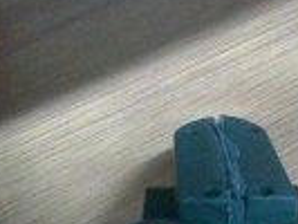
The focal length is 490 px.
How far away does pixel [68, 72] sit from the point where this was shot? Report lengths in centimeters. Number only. 14.0
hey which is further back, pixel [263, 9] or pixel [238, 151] pixel [263, 9]
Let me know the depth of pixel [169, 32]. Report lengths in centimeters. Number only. 14.6
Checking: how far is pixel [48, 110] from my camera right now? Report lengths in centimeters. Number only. 13.3
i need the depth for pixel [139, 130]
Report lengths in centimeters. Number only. 12.6
